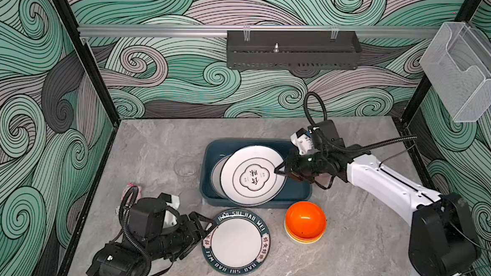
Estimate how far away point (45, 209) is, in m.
0.858
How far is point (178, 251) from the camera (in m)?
0.657
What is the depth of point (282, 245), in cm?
90.6
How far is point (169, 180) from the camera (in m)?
1.061
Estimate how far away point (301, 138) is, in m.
0.856
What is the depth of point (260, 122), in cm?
124.8
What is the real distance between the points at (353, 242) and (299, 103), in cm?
57.5
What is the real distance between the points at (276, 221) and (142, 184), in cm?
47.2
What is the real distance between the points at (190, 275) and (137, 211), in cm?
37.8
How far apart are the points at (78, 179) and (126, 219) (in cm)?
57.0
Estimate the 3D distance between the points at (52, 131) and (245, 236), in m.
0.643
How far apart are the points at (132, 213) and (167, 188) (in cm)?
47.0
